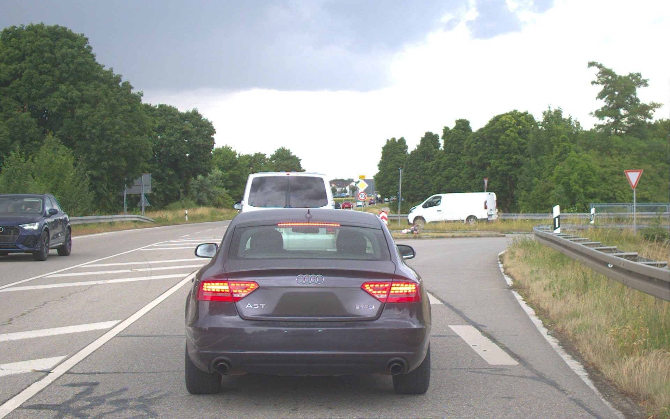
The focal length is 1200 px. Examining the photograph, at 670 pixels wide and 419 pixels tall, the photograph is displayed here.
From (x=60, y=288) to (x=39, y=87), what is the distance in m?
53.7

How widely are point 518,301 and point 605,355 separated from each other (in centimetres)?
644

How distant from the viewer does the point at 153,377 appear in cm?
1005

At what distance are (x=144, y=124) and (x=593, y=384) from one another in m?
63.9

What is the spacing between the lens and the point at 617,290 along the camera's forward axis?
1552cm

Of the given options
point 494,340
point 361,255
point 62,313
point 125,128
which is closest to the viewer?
point 361,255

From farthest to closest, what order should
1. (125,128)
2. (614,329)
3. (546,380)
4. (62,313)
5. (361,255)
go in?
1. (125,128)
2. (62,313)
3. (614,329)
4. (546,380)
5. (361,255)

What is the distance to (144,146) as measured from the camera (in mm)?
71527

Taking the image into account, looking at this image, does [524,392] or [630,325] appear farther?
[630,325]

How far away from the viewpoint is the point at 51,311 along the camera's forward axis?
1546cm

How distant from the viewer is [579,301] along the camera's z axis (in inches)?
588

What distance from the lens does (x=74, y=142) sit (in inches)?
2711

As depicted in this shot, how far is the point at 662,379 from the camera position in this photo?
8851 mm

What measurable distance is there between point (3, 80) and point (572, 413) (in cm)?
6755

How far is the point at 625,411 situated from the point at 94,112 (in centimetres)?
6339

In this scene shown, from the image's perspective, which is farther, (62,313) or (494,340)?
(62,313)

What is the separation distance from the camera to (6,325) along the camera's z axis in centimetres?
1385

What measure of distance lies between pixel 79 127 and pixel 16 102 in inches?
174

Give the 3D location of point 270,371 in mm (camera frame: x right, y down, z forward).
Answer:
(-418, 1117, 8079)

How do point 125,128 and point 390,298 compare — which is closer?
point 390,298

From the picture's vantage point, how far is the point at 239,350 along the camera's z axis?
8087 mm

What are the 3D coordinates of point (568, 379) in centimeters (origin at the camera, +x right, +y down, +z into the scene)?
(200, 146, 1012)

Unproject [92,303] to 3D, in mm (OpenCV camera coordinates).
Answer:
(-3357, 1362, 16741)
